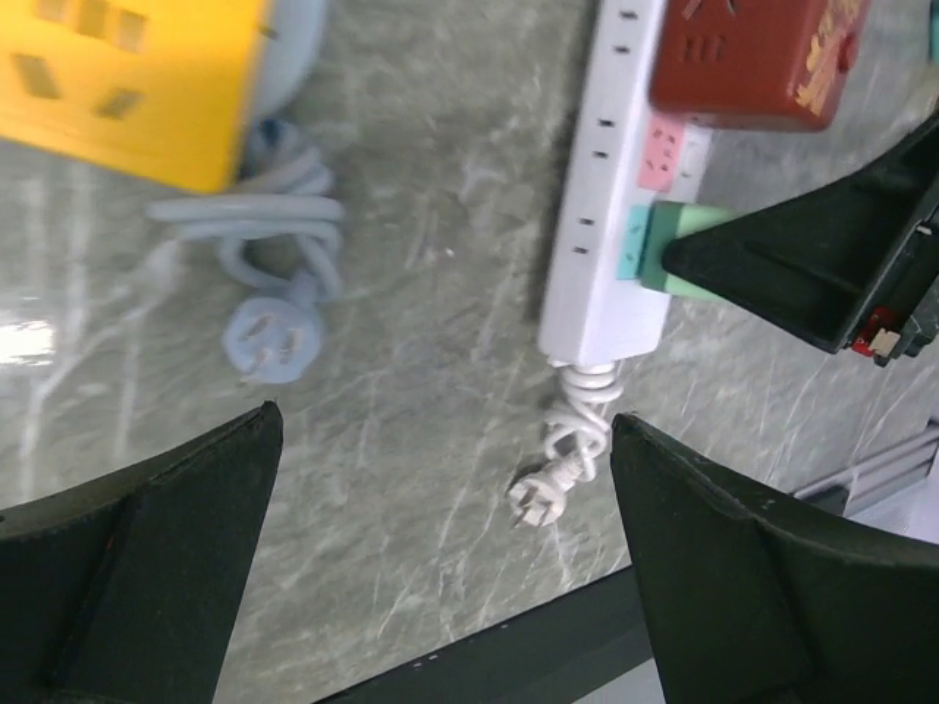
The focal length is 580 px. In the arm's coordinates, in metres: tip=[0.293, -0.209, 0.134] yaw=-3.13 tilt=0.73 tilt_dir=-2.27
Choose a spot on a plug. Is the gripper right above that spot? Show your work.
Plug: pixel (272, 341)
Going straight down, the gripper lands at: (328, 324)
Gap right in the image ≈ -0.023 m
Gap up in the image ≈ -0.004 m
Image right, in the arm's axes = (cos(yaw), sin(yaw)) = (cos(-3.13), sin(-3.13)) = (-1.000, -0.012)
Image up, in the arm's axes = (-sin(yaw), cos(yaw)) = (0.012, -1.000)
Move = gap right × image right + gap up × image up = -0.023 × (-1.000, -0.012) + (-0.004) × (0.012, -1.000) = (0.023, 0.004) m
Goal = tip + move = (0.293, -0.209) + (0.023, 0.004) = (0.316, -0.205) m
Distance to move = √(0.023² + 0.004²) = 0.023 m
Lined up (within 0.02 m)? 0.023 ≥ 0.02, so no
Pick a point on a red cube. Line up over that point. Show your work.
Red cube: pixel (741, 65)
Going straight down, the gripper lands at: (328, 324)
Gap right in the image ≈ 0.135 m
Gap up in the image ≈ 0.096 m
Image right, in the arm's axes = (cos(yaw), sin(yaw)) = (cos(-3.13), sin(-3.13)) = (-1.000, -0.012)
Image up, in the arm's axes = (-sin(yaw), cos(yaw)) = (0.012, -1.000)
Move = gap right × image right + gap up × image up = 0.135 × (-1.000, -0.012) + 0.096 × (0.012, -1.000) = (-0.134, -0.098) m
Goal = tip + move = (0.293, -0.209) + (-0.134, -0.098) = (0.159, -0.307) m
Distance to move = √((-0.134)² + (-0.098)²) = 0.166 m
Lined up to begin with (within 0.02 m)? 0.166 ≥ 0.02, so no
